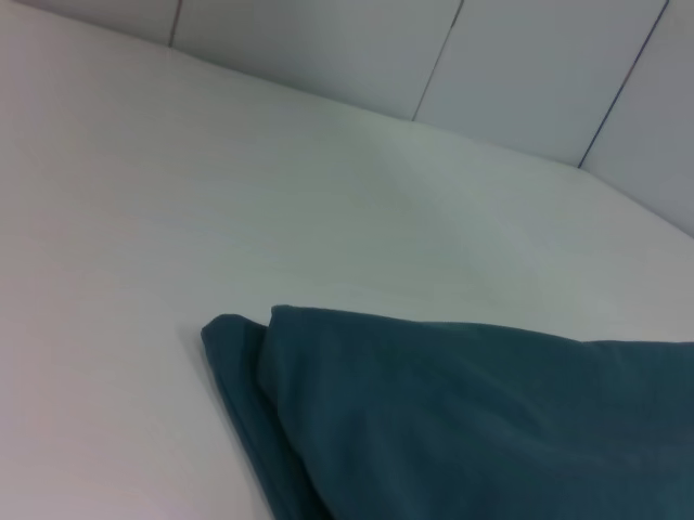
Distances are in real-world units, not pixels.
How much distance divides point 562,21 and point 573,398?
2.844 feet

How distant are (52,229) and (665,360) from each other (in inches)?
18.18

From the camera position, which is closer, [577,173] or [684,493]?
[684,493]

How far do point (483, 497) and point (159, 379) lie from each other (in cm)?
14.9

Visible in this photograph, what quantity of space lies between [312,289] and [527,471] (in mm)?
170

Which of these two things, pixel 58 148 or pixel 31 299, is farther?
pixel 58 148

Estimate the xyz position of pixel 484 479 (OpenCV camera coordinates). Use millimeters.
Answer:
(68, 101, 312)

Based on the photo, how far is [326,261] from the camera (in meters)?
0.473

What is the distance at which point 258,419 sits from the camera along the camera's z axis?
0.294 metres

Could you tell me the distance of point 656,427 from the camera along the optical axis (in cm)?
42.5

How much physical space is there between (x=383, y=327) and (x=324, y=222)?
0.154 metres

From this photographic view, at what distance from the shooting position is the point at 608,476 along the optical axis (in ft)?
1.153

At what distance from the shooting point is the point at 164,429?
269mm

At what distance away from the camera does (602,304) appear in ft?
1.990

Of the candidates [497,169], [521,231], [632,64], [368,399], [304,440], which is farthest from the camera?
[632,64]

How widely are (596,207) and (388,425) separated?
80.4 centimetres

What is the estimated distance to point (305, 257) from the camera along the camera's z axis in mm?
466

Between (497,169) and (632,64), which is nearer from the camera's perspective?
(497,169)

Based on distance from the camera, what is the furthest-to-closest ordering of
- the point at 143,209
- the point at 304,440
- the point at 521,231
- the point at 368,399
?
the point at 521,231 → the point at 143,209 → the point at 368,399 → the point at 304,440

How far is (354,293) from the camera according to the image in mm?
443

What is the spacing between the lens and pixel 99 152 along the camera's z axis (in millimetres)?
504

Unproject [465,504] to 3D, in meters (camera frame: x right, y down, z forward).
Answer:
(0.051, 0.098, 0.272)

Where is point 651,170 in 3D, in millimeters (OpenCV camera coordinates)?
(537, -163, 1153)
